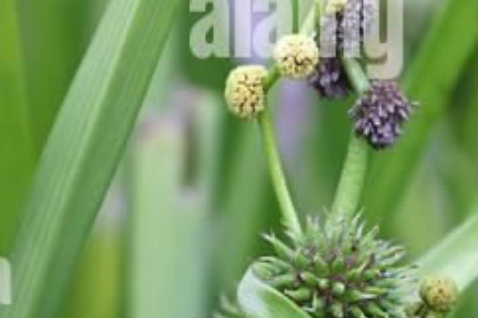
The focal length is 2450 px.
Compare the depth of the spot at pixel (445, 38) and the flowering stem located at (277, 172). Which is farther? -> The spot at pixel (445, 38)
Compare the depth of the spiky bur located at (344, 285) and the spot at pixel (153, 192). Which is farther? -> The spot at pixel (153, 192)
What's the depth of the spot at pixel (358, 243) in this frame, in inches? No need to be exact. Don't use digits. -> Fourteen inches
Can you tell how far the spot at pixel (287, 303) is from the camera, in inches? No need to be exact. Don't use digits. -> Thirteen inches
